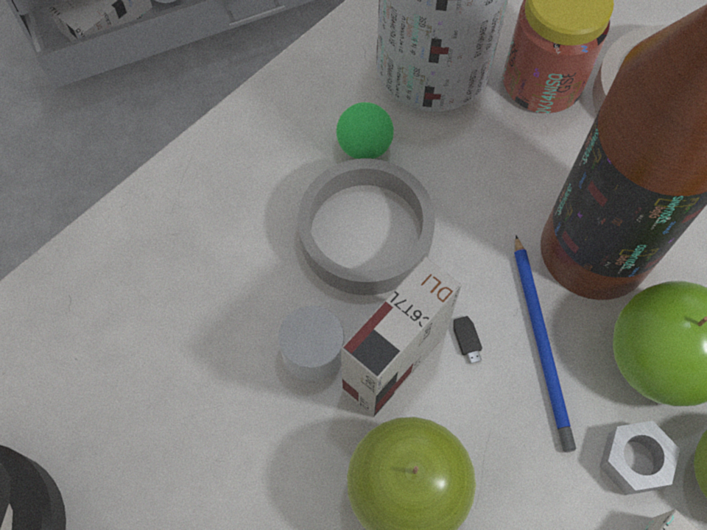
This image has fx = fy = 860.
Q1. In the real world, how wide is the ball at (364,132)? Tell me briefly.
A1. Best guess: 40 millimeters.

Q2. With the gripper opened to 60 millimeters, will the roll of tape at (364,177) fit between the fingers?
A2. no

Q3. The ball at (364,132) — depth? Tell me briefly.
A3. The camera is 583 millimeters from the ball at (364,132).

Q4. Between the plug at (468,338) and the pen at (544,349), what's the distance? Tell me briefly.
A4. The distance is about 49 millimeters.

Q5. How far from the camera would you say the plug at (468,338) is? Tell me briefly.
A5. Around 559 millimeters.

